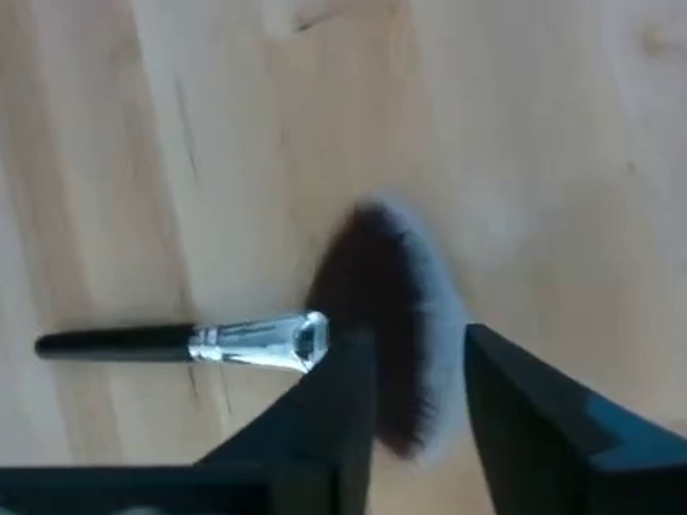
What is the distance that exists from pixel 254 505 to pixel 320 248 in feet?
0.412

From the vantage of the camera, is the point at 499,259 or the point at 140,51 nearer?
the point at 499,259

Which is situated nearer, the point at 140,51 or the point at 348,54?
the point at 348,54

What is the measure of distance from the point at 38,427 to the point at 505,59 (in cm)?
21.3

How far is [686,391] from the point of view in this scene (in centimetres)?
12.1

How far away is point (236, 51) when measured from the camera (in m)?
0.166

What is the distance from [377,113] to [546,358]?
3.13 inches

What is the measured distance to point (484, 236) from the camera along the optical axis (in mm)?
138

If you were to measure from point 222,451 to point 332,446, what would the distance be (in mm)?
13

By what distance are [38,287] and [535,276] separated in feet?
0.591

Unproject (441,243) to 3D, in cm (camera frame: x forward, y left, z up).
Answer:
(14.3, -2.7, 0.4)

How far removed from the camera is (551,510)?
0.216 ft

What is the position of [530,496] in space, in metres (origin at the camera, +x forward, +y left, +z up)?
(0.072, -0.026, -0.033)

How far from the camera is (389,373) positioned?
5.83 inches

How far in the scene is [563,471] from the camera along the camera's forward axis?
62 mm

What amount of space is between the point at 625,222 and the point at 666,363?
35 millimetres

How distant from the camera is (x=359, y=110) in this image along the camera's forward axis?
15.1cm

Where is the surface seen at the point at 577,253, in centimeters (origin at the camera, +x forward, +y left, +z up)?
(12.9, -5.8, 0.1)

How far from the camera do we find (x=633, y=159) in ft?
0.403

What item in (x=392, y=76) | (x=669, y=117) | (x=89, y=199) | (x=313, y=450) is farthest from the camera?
(x=89, y=199)

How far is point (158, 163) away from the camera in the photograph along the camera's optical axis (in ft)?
0.594

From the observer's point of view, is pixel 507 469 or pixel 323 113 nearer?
pixel 507 469

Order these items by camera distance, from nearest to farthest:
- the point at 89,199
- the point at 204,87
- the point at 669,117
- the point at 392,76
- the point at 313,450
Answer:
the point at 313,450
the point at 669,117
the point at 392,76
the point at 204,87
the point at 89,199
